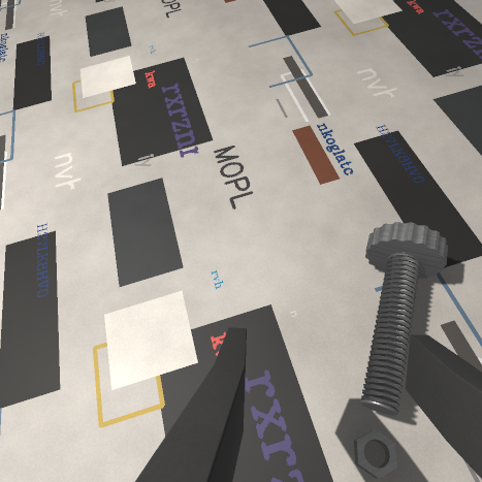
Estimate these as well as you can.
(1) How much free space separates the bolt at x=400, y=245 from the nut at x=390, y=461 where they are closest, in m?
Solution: 0.008 metres.
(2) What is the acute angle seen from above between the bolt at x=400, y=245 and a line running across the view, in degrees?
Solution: 70°.
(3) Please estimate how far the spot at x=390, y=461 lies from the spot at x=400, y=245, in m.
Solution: 0.096 metres.
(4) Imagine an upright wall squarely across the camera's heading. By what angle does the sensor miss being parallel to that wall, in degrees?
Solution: 59°.
